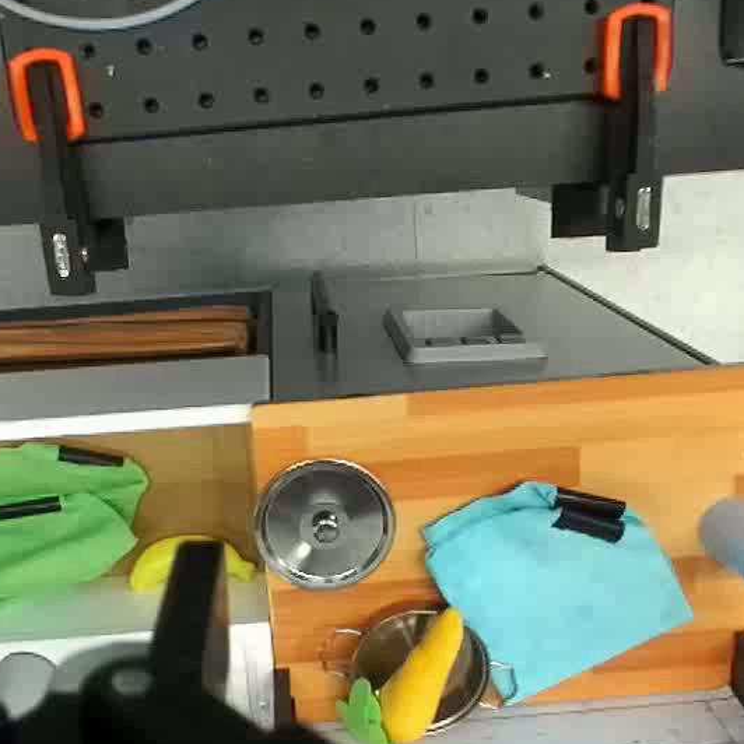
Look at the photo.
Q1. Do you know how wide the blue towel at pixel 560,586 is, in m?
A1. About 0.144 m.

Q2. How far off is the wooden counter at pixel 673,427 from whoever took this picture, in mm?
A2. About 720 mm.

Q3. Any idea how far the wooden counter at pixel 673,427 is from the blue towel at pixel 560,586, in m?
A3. About 0.137 m.

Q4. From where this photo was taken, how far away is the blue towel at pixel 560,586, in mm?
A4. About 730 mm.

